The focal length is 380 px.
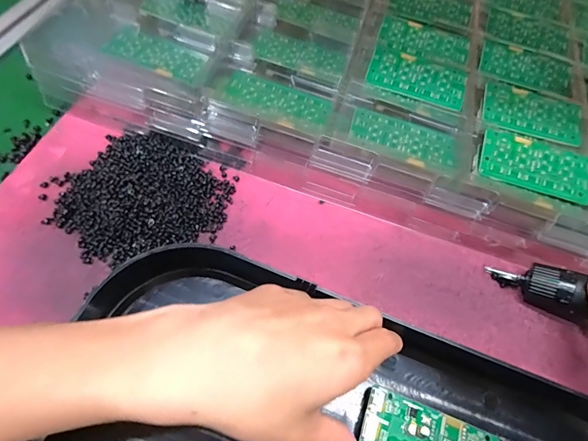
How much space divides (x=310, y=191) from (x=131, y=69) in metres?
0.192

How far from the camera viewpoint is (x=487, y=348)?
30.7cm

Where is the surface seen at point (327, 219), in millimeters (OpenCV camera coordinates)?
(30, -1, 347)

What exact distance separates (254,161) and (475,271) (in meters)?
0.219

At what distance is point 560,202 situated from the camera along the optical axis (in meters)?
0.329

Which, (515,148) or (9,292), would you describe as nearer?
(9,292)

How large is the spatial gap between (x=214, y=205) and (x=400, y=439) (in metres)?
0.223

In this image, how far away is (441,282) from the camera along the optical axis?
0.331 metres

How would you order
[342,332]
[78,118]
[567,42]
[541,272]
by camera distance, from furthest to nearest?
[567,42]
[78,118]
[541,272]
[342,332]

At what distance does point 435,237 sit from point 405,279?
0.054 meters

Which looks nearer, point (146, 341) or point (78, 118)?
point (146, 341)

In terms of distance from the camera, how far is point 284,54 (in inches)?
14.73

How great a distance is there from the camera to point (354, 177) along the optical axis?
327 mm

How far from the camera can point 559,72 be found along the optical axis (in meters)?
0.406

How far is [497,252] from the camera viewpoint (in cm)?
35.1

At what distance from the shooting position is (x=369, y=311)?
24.4 cm

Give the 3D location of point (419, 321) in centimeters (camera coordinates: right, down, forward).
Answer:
(10.1, 8.2, 31.1)

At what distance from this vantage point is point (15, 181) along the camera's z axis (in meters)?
0.318

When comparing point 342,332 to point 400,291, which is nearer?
point 342,332

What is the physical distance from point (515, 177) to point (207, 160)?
0.892 feet

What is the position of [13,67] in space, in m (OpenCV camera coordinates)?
(-0.273, -0.149, 0.375)

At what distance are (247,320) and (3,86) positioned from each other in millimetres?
351

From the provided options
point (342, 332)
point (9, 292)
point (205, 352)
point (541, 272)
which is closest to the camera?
point (205, 352)
